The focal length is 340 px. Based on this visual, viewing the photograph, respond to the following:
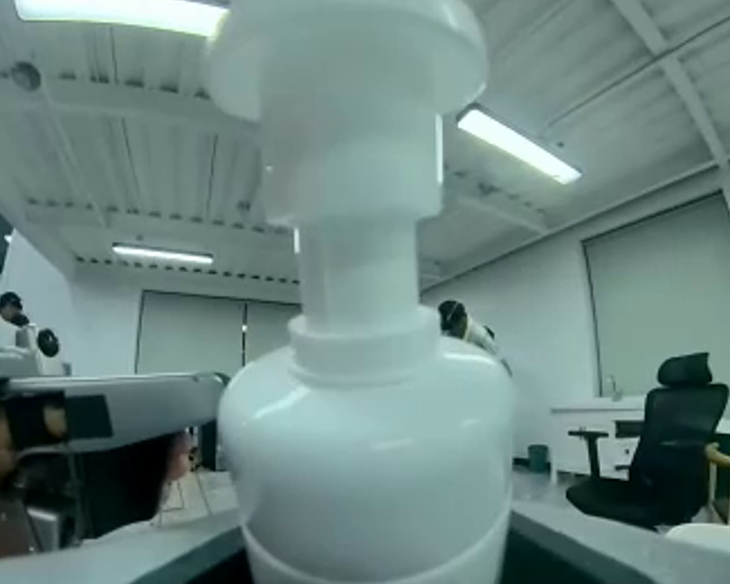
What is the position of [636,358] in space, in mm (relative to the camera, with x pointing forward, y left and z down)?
(2617, -2577, 567)

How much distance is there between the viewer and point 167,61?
175.8cm

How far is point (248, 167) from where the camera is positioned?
114.05 inches

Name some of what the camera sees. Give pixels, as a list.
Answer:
- white pump bottle (360,466)

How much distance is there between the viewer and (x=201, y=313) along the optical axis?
5.55 meters

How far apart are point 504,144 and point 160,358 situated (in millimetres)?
5613

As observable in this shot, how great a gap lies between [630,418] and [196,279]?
6196 mm

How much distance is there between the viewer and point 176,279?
544.1 cm

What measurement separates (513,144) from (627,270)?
195.0 centimetres

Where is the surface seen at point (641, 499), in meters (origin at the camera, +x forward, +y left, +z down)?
(1.034, -1.203, 0.876)

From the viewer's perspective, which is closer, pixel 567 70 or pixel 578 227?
pixel 567 70

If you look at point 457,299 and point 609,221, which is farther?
point 457,299

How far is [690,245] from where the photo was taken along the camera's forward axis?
2.30 m

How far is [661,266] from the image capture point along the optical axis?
2.54m

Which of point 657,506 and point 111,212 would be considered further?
point 111,212

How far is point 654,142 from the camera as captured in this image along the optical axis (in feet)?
7.15

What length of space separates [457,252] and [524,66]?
10.152 ft

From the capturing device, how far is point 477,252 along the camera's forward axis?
4.56 metres
